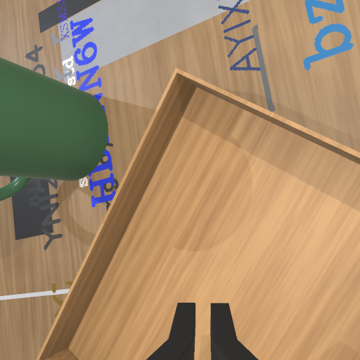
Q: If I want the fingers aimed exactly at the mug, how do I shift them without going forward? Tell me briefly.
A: Needs 10.7 centimeters left and 9.6 centimeters up to point at the mug.
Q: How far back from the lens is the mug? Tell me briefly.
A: Around 20.0 centimeters.
